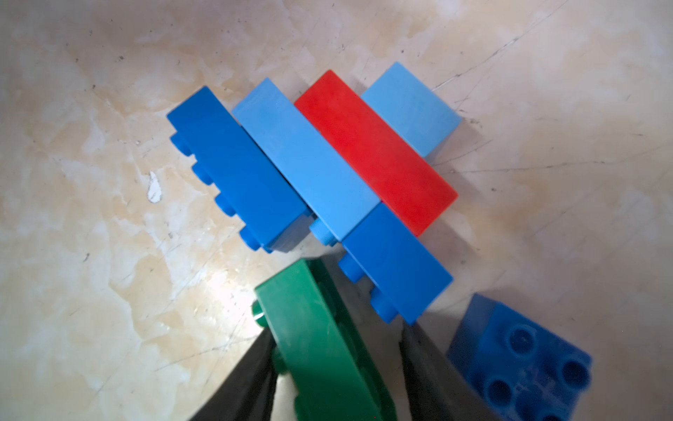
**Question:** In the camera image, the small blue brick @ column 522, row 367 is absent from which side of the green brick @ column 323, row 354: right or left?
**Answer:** Left.

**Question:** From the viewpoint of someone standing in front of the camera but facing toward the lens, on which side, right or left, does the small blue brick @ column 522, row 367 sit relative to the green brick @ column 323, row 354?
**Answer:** Left.

